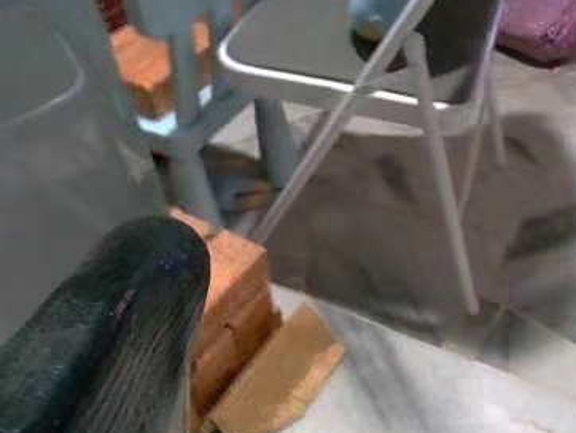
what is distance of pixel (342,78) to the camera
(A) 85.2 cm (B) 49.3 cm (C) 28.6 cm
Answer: A
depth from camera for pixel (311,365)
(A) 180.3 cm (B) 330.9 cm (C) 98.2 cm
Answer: C
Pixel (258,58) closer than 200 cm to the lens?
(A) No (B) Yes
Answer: B
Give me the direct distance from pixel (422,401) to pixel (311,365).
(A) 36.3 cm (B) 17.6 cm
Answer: B
